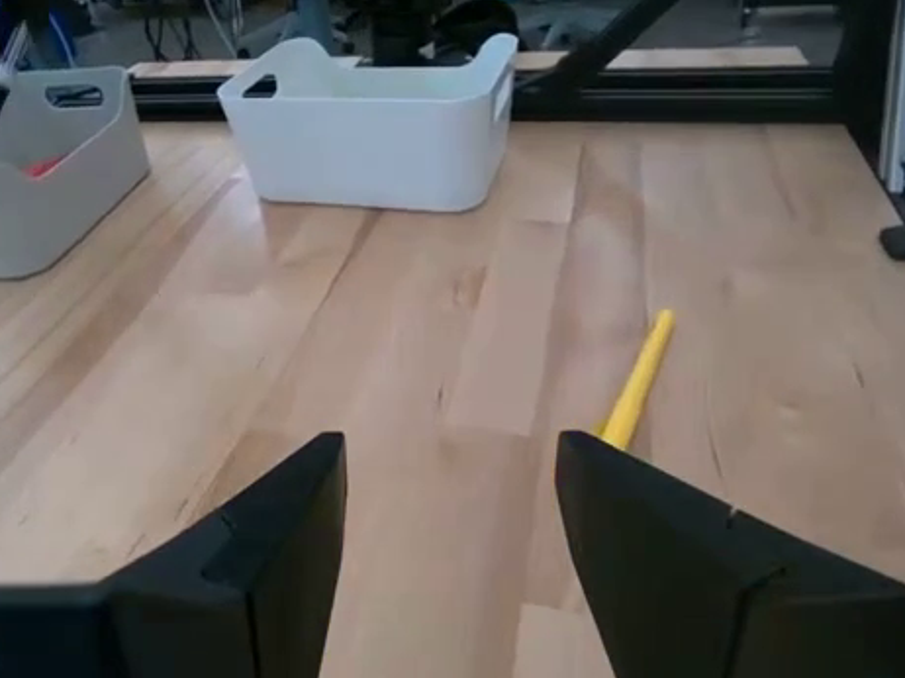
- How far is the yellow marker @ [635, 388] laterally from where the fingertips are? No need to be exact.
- About 4 in to the right, I think.
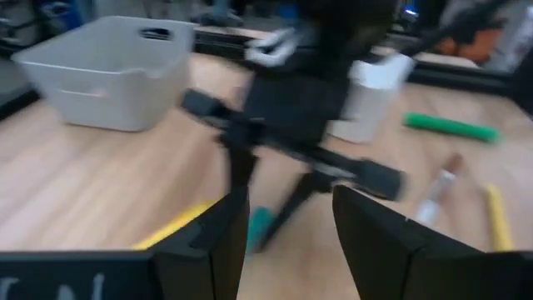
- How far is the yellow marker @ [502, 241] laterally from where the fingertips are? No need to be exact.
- About 8 in to the right, I think.
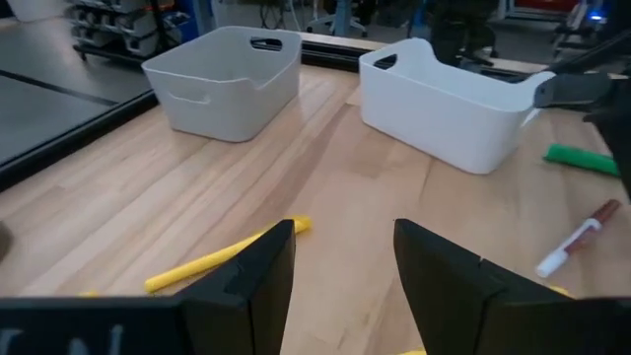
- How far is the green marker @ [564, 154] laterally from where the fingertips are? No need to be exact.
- About 10 in to the right, I think.
